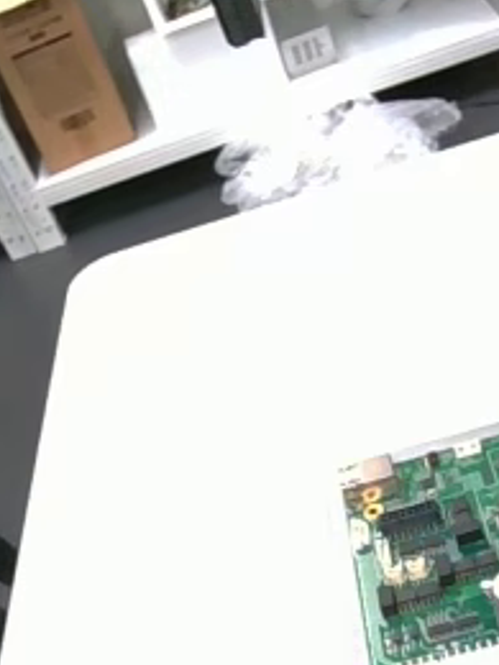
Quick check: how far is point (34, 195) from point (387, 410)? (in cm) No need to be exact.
190 cm
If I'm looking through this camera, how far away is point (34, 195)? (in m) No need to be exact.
2.52 m
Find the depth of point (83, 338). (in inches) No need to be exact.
40 in
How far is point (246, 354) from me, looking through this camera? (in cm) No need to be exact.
89 cm
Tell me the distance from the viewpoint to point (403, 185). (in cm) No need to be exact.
106 cm
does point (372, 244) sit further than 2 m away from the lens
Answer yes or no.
no
